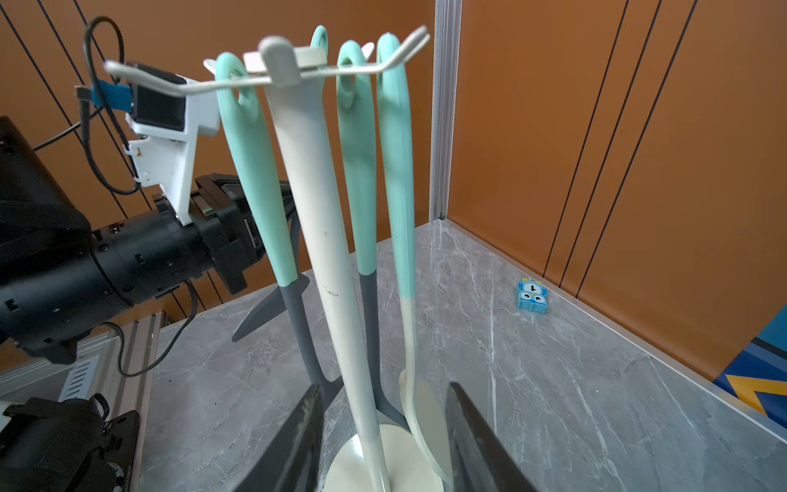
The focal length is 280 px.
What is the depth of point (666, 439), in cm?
34.4
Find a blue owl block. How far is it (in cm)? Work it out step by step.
Location: (531, 292)
Edge pixels: (528, 310), (535, 280)
Size in pixels = √((535 − 528)² + (310 − 280)²) = 31 px
Physical size ≈ 6.2 cm
Distance = focal length × physical size ÷ size in pixels = 280 × 6.2 ÷ 31 = 56.0 cm
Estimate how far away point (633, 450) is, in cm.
33.7
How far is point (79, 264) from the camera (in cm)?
17.4
